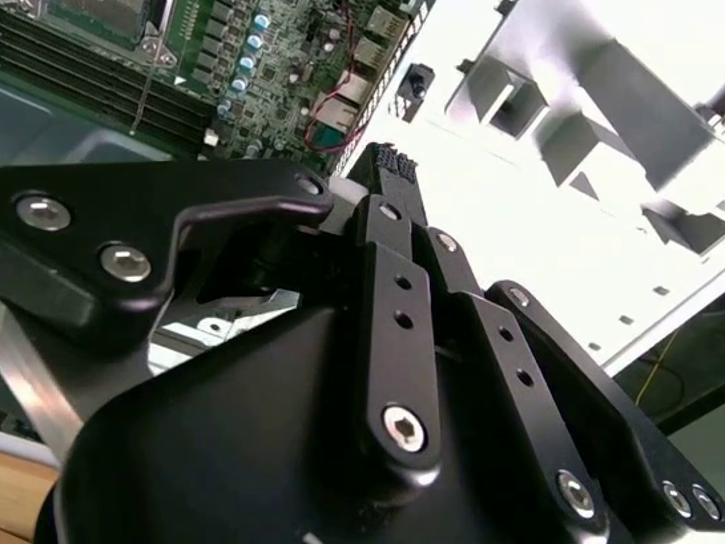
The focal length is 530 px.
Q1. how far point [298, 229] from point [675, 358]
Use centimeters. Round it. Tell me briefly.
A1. Going straight from point [298, 229] to point [675, 358] covers 187 cm.

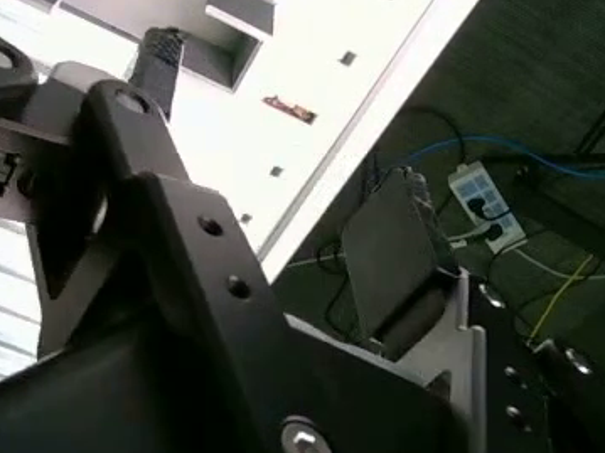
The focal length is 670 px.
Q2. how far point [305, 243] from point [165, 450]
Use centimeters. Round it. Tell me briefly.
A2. Going straight from point [305, 243] to point [165, 450] covers 142 cm.

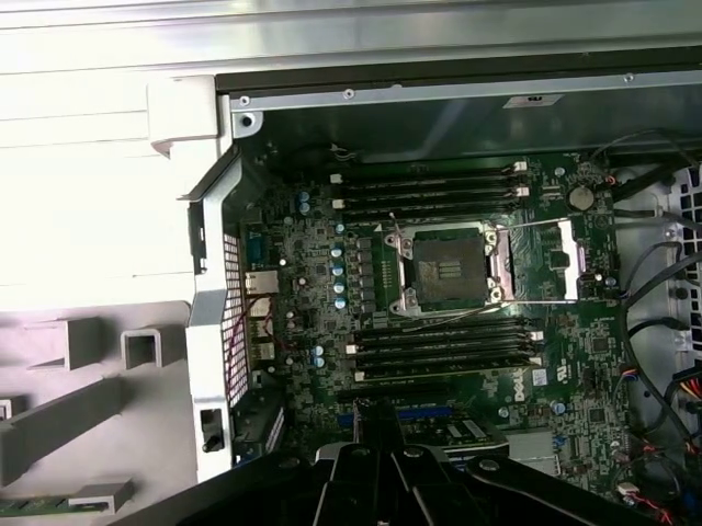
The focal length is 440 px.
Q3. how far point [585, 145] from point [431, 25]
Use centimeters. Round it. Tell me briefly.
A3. Going straight from point [585, 145] to point [431, 25] covers 17 cm.

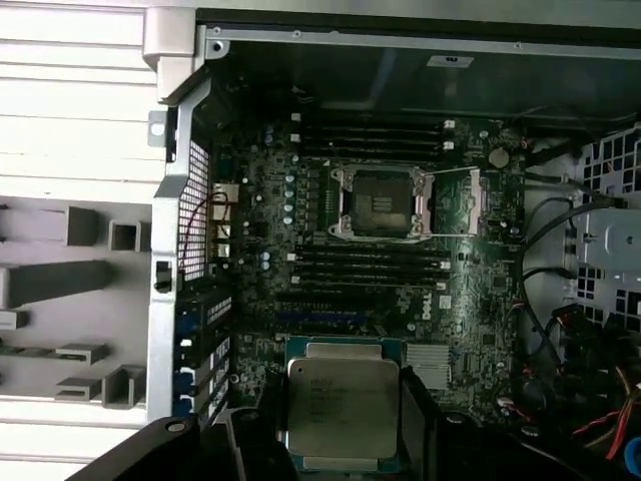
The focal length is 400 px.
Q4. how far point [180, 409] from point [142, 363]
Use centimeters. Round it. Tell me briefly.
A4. Going straight from point [180, 409] to point [142, 363] covers 16 cm.

